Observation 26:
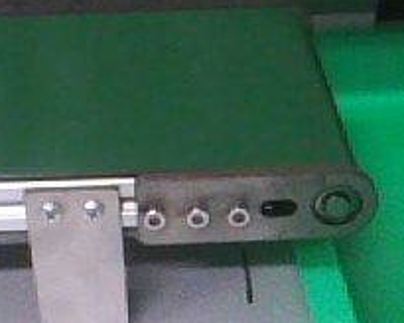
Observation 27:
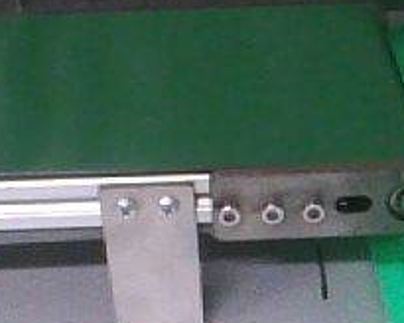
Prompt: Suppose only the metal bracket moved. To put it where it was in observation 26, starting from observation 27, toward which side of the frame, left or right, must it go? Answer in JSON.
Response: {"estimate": "left"}

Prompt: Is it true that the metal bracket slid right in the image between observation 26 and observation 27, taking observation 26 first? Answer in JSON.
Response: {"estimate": "yes"}

